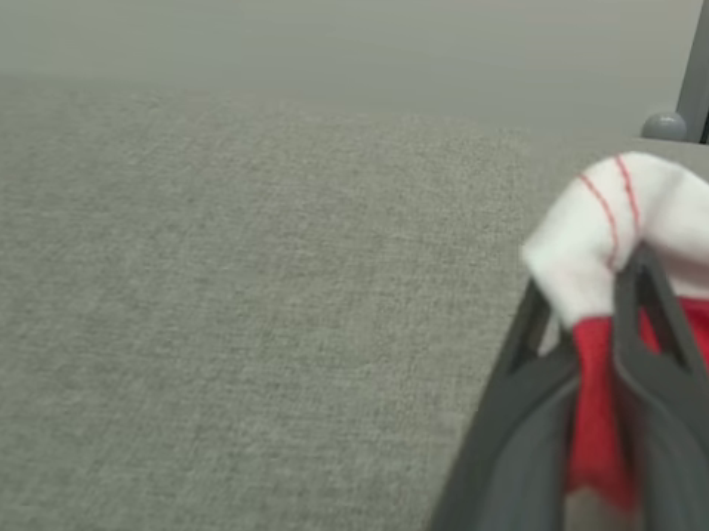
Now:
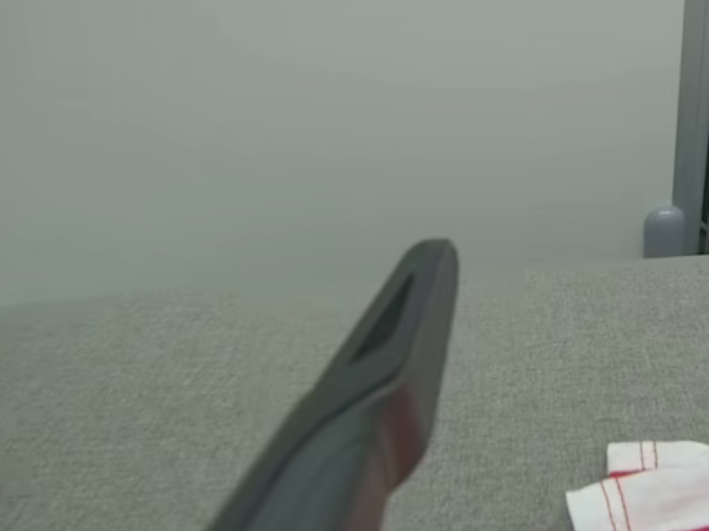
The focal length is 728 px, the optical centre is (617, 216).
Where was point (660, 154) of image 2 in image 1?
[675, 53]
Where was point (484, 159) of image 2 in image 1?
[487, 24]
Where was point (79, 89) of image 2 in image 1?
out of view
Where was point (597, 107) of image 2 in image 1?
out of view
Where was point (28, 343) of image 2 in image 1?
out of view
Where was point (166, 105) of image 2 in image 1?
out of view
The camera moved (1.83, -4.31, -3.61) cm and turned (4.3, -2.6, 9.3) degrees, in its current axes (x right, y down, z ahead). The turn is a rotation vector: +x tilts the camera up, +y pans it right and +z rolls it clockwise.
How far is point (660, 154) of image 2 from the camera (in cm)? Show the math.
Same point in image 1: (675, 53)
Lens distortion: small
With the camera's turn undone = (675, 53) rotated by (-4.3, 2.6, -9.3) degrees = (685, 99)
Shift in y = 99 − 154 = -55 px
Pixels from centre = 99 − 216 = -117 px
Depth = (focal length × move down − pixels from centre × move ahead) ÷ shift = (728 × (-4.31) − (-117) × (-3.61)) ÷ (-55) = (-3137.68 − 422.37) ÷ (-55) = -3560.05 ÷ (-55) = 64.7 cm
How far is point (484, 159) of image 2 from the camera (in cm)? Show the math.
Same point in image 1: (487, 24)
Lens distortion: small
With the camera's turn undone = (487, 24) rotated by (-4.3, 2.6, -9.3) degrees = (498, 103)
Shift in y = 103 − 159 = -56 px
Pixels from centre = 103 − 216 = -113 px
Depth = (focal length × move down − pixels from centre × move ahead) ÷ shift = (728 × (-4.31) − (-113) × (-3.61)) ÷ (-56) = (-3137.68 − 407.93) ÷ (-56) = -3545.61 ÷ (-56) = 63.3 cm
